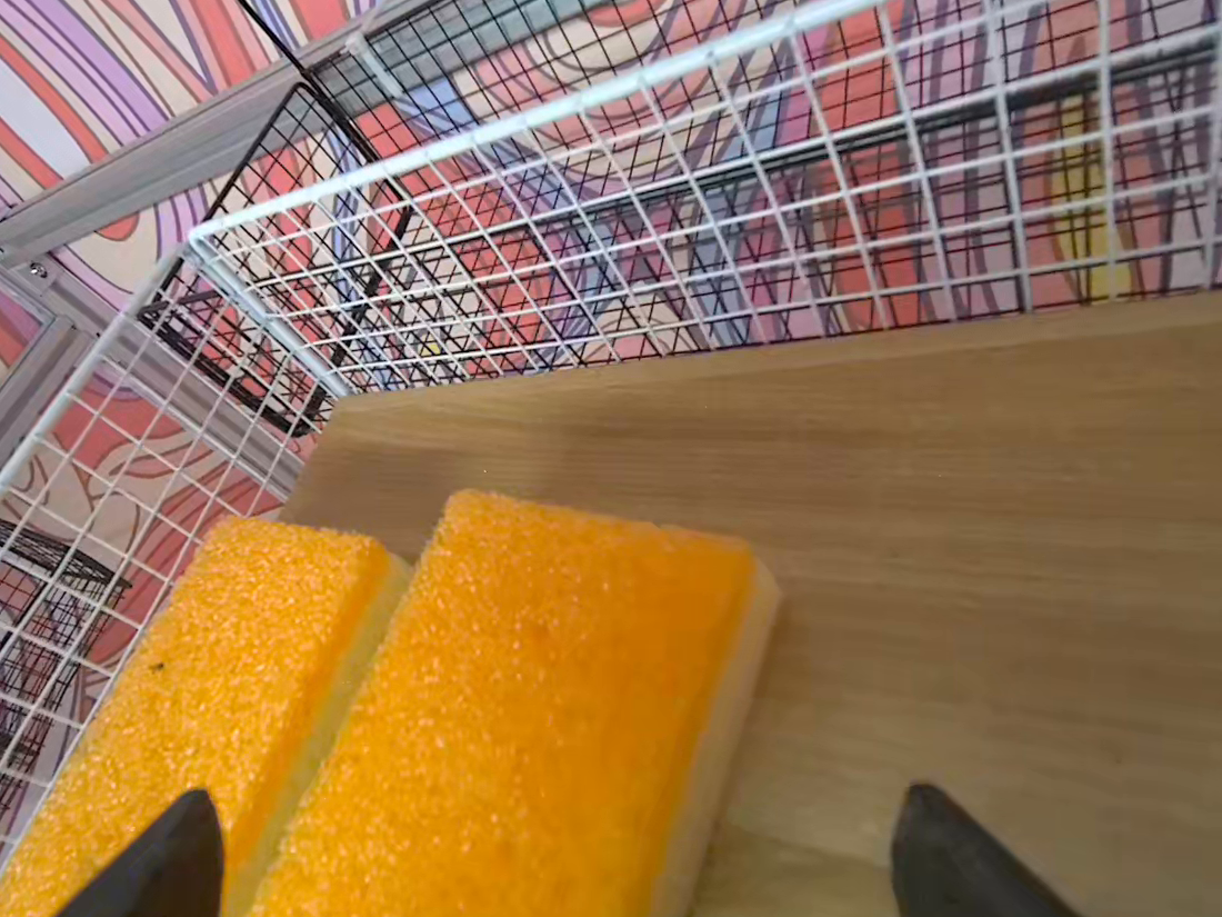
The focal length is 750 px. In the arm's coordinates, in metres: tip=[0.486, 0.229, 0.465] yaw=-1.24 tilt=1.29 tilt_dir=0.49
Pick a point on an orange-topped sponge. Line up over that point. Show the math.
Orange-topped sponge: at (467, 916)
Going straight down, the gripper lands at: (620, 870)
Gap right in the picture ≈ -0.025 m
Gap up in the picture ≈ -0.003 m
Picture right, in the arm's axes = (cos(yaw), sin(yaw)) = (cos(-1.24), sin(-1.24)) = (0.325, -0.946)
Picture up, in the arm's axes = (-sin(yaw), cos(yaw)) = (0.946, 0.325)
Move = gap right × picture right + gap up × picture up = -0.025 × (0.325, -0.946) + (-0.003) × (0.946, 0.325) = (-0.011, 0.023) m
Goal = tip + move = (0.486, 0.229) + (-0.011, 0.023) = (0.475, 0.252) m
Distance to move = √((-0.011)² + 0.023²) = 0.025 m
Lined up to begin with (within 0.02 m)? 0.025 ≥ 0.02, so no
